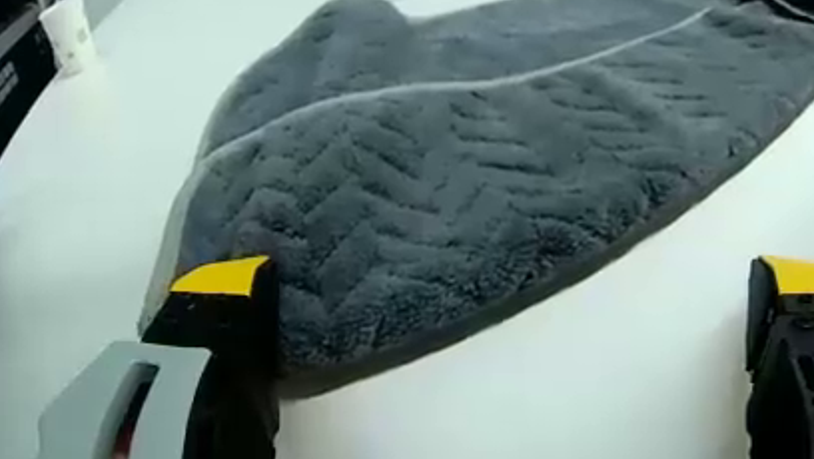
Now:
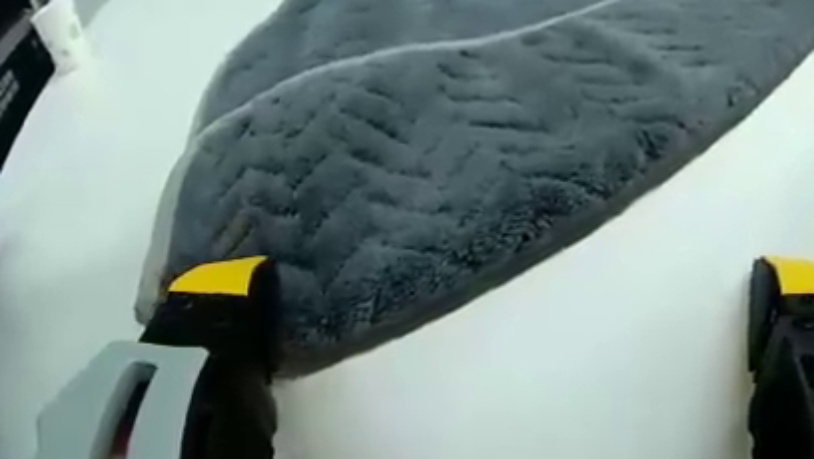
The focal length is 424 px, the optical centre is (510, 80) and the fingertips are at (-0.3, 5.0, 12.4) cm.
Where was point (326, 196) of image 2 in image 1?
[335, 226]
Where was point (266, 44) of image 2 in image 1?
[277, 70]
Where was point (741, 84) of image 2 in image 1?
[741, 135]
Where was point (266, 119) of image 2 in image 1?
[277, 145]
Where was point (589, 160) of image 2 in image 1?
[594, 205]
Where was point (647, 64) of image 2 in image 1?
[651, 113]
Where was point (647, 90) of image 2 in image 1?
[651, 139]
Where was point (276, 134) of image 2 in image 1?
[287, 158]
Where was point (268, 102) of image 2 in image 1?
[279, 130]
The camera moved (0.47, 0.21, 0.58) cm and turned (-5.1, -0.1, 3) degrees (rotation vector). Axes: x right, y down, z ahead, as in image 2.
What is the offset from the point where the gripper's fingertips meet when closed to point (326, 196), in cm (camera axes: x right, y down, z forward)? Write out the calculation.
Match in image 1: (335, 226)
Lens distortion: noticeable, but triangulation still works here
With the camera's turn undone = (335, 226) rotated by (5.1, 0.1, -3) degrees = (347, 193)
Shift in x = 347 - 326 = 21 px
Pixels from centre = 347 - 510 = -163 px
Depth = (focal length × move right - pixels from centre × move ahead) / shift = (424 × 0.47 - (-163) × 0.58) / 21 = (199.28 - (-94.54)) / 21 = 293.82 / 21 = 14.0 cm
Right of the camera ≈ -6.7 cm
Down from the camera ≈ 4.2 cm
Offset = (right, down, depth) - fingertips = (-6.7, 4.2, 14.0) - (-0.3, 5.0, 12.4) = (-6.4, -0.8, 1.6) cm
Between the fingers? no
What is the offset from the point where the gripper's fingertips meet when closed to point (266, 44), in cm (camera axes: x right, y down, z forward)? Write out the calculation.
Match in image 1: (277, 70)
Lens distortion: too large to triangulate
Depth by eye ≈ 22.5 cm
Right of the camera ≈ -14.7 cm
Down from the camera ≈ -2.2 cm
Offset = (right, down, depth) - fingertips = (-14.7, -2.2, 22.5) - (-0.3, 5.0, 12.4) = (-14.4, -7.2, 10.1) cm
Between the fingers? no
